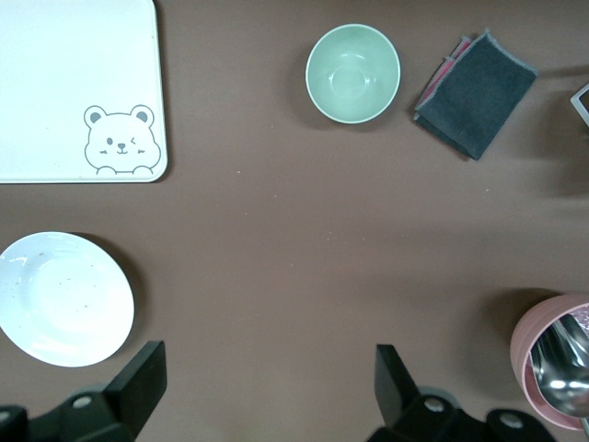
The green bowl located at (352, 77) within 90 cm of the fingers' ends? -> yes
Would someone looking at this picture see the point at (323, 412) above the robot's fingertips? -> no
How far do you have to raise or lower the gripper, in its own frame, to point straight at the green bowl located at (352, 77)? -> 22.1 cm up
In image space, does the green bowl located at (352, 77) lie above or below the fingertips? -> above
